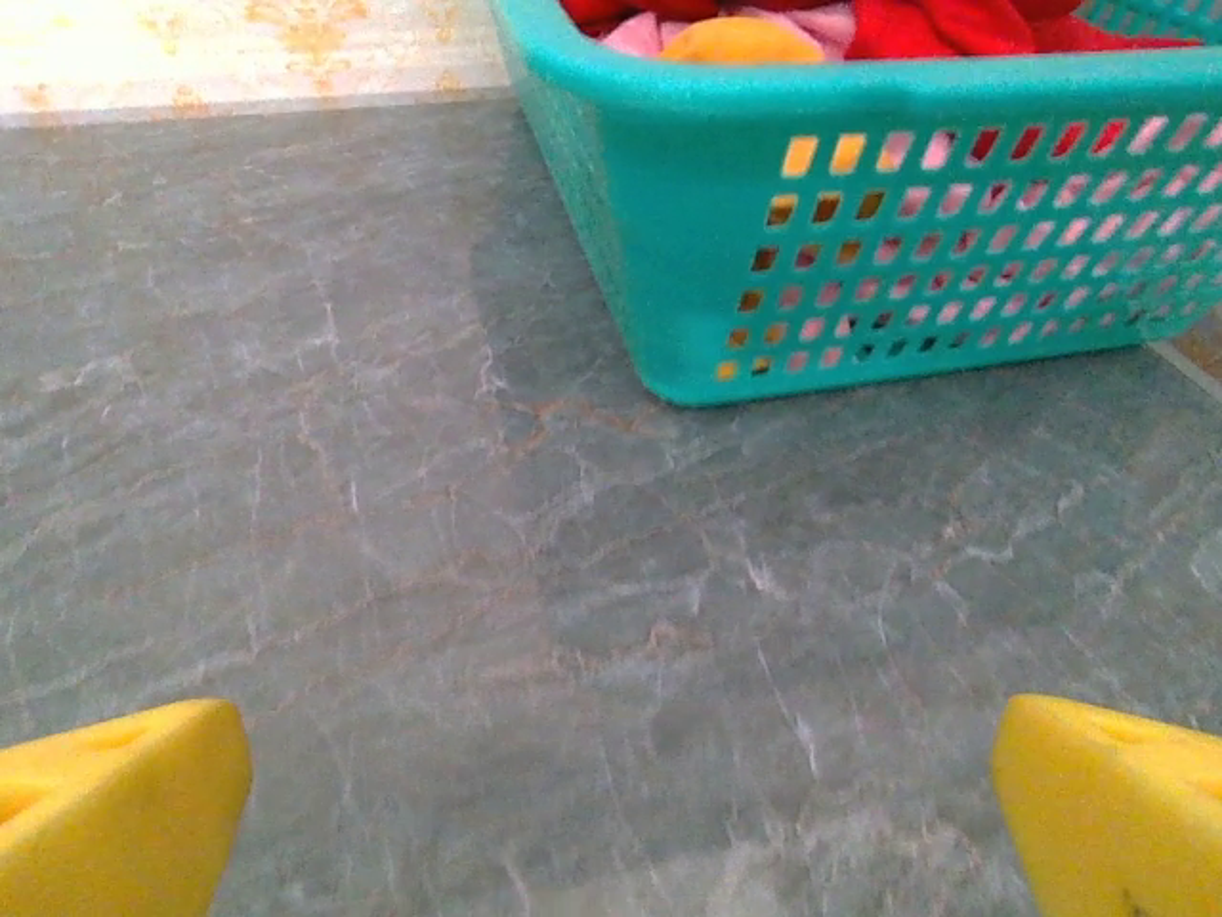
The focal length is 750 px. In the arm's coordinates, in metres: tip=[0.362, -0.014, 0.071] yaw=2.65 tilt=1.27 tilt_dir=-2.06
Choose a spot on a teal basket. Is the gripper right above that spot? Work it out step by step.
Teal basket: at (837, 224)
Spot straight below the gripper: (619, 880)
Error right in the image ≈ 0.047 m
Error up in the image ≈ 0.109 m
Image right, in the arm's axes = (cos(yaw), sin(yaw)) = (cos(2.65), sin(2.65)) = (-0.882, 0.472)
Image up, in the arm's axes = (-sin(yaw), cos(yaw)) = (-0.472, -0.882)
Move = error right × image right + error up × image up = 0.047 × (-0.882, 0.472) + 0.109 × (-0.472, -0.882) = (-0.093, -0.074) m
Target = tip + move = (0.362, -0.014) + (-0.093, -0.074) = (0.269, -0.088) m
Length of the move = √((-0.093)² + (-0.074)²) = 0.119 m
Lined up (within 0.02 m)? 0.119 ≥ 0.02, so no
